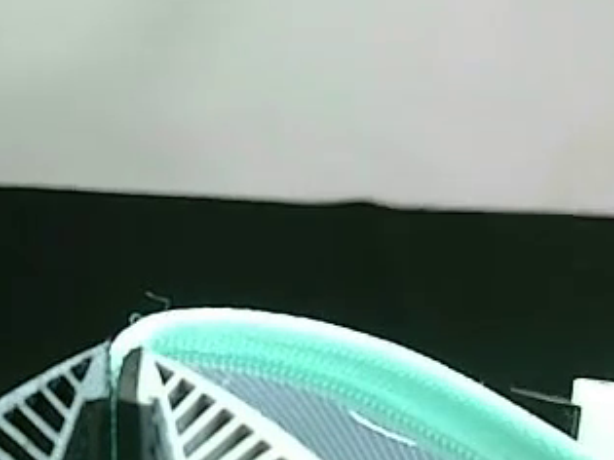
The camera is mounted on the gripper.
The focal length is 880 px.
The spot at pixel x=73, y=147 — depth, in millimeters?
Roughly 475 mm.
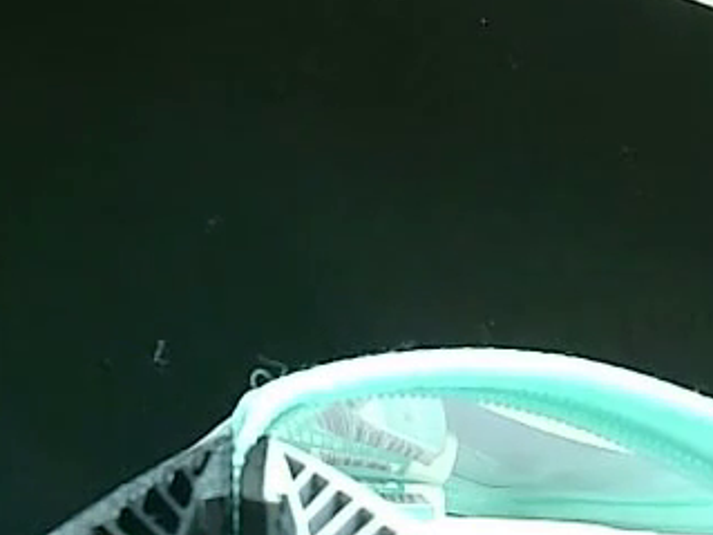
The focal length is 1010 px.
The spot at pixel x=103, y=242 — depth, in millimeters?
Roughly 266 mm.
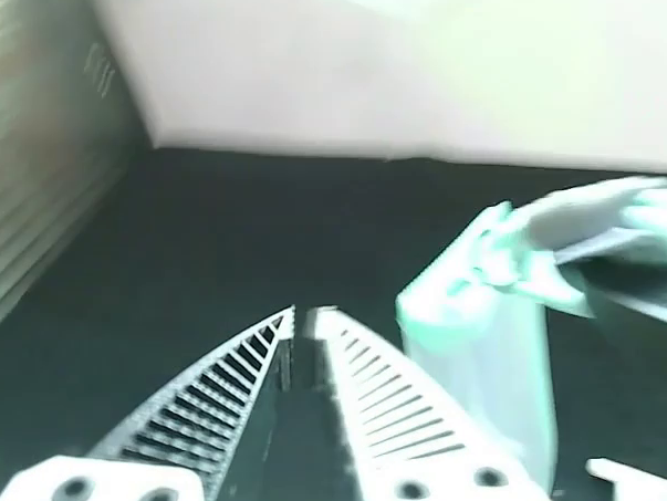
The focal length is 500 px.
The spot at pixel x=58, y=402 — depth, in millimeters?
Roughly 383 mm.
